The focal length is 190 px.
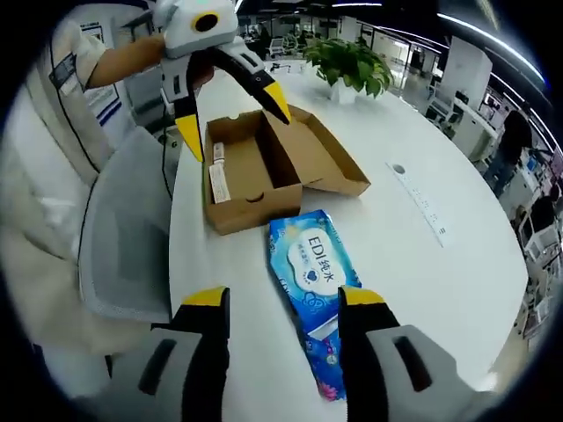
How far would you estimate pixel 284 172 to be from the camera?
35.3 cm

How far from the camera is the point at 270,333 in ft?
0.76

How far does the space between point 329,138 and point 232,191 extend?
273mm

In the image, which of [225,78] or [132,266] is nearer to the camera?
[132,266]

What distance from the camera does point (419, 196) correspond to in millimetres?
386

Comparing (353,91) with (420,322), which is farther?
(353,91)

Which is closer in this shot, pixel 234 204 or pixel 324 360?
pixel 324 360

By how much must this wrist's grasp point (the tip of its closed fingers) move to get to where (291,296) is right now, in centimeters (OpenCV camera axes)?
(0.2, 7.0, 11.3)

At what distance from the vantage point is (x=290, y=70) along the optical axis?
1.05 m

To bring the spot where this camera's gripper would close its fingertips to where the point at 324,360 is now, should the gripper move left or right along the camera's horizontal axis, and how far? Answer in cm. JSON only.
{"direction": "right", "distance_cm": 4.4}

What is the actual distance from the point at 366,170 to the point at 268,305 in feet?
1.25

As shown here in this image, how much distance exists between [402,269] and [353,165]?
24.1 centimetres

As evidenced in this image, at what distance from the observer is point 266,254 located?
31.0 centimetres

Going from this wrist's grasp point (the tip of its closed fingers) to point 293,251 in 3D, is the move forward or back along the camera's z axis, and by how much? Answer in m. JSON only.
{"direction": "forward", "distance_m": 0.152}

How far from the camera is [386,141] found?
52.1cm

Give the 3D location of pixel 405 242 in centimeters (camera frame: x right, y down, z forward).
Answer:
(25.4, 7.0, 31.5)

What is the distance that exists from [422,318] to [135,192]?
63.5cm

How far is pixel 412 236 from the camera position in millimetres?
322

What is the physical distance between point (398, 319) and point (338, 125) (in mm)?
580

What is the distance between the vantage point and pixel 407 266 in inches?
11.18

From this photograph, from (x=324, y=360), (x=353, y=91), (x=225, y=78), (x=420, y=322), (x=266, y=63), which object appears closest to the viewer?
(x=324, y=360)

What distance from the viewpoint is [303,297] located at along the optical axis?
23.8 centimetres

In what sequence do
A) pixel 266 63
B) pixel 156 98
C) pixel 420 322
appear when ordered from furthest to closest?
pixel 156 98
pixel 266 63
pixel 420 322

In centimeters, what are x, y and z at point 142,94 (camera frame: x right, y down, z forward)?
(-160.5, -131.1, 137.3)

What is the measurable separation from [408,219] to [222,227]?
0.39 metres

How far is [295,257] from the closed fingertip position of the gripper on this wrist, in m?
0.15

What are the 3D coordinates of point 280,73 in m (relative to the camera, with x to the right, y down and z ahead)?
(-0.013, -0.907, 1.011)
